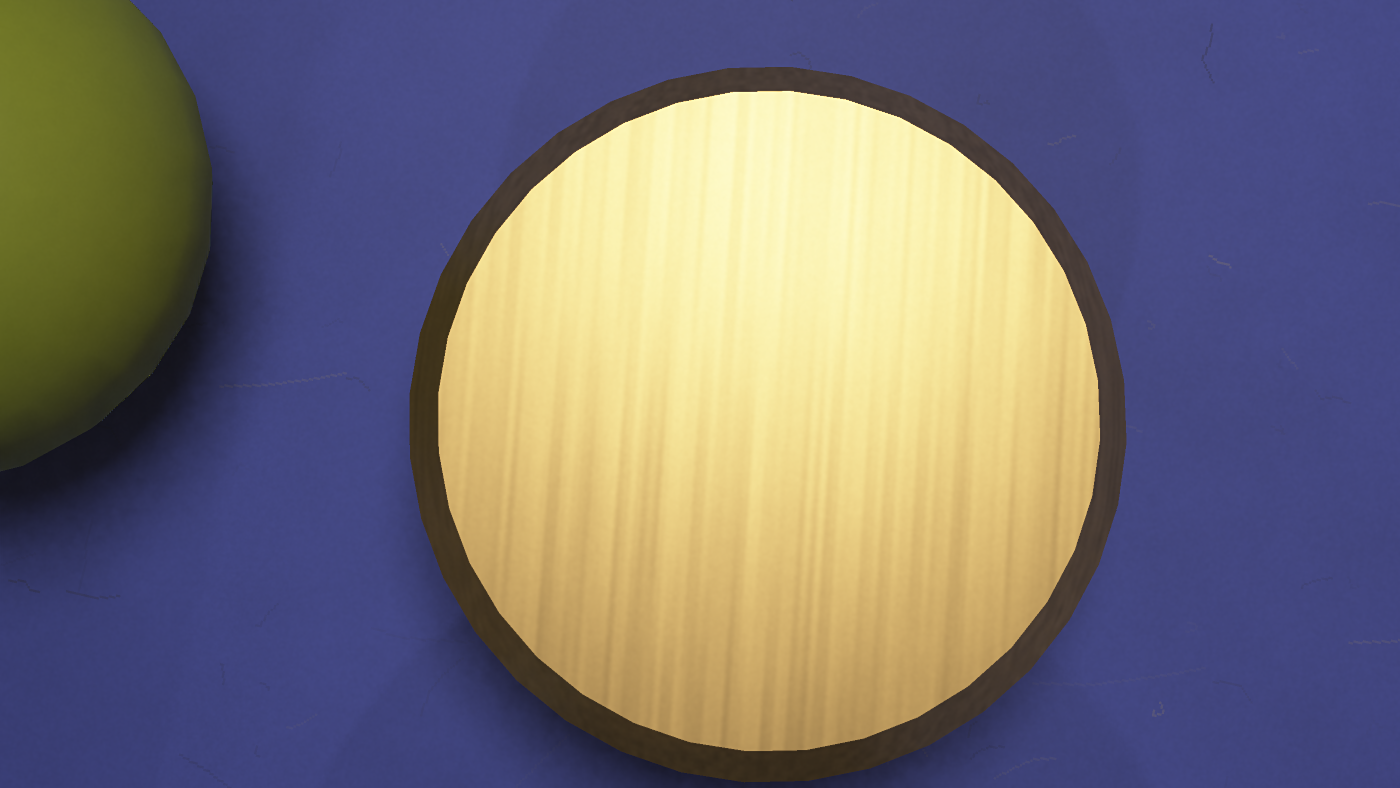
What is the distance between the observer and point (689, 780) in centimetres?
24.0

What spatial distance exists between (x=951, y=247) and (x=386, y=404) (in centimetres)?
8.2

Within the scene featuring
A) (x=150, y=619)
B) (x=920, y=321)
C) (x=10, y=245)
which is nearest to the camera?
(x=10, y=245)

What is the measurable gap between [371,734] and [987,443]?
92 mm

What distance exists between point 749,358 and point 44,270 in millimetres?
78

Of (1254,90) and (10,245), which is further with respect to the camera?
(1254,90)

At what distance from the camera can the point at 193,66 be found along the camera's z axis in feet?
0.816

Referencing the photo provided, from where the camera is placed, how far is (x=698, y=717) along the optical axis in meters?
0.206

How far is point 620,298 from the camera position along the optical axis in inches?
8.29

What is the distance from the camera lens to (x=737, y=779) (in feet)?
0.688

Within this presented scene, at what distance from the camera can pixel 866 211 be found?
0.211m

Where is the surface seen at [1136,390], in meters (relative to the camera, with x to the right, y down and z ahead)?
(0.059, 0.000, 0.245)

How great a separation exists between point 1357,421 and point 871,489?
0.078 metres

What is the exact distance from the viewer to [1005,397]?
21.0 centimetres

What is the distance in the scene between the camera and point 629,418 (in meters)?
0.209

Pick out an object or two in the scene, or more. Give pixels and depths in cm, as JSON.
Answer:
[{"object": "can", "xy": [767, 424], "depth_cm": 20.9}]

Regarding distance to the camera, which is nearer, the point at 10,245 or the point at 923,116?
the point at 10,245

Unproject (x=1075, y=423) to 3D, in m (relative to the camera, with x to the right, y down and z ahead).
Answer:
(0.044, 0.003, 0.209)
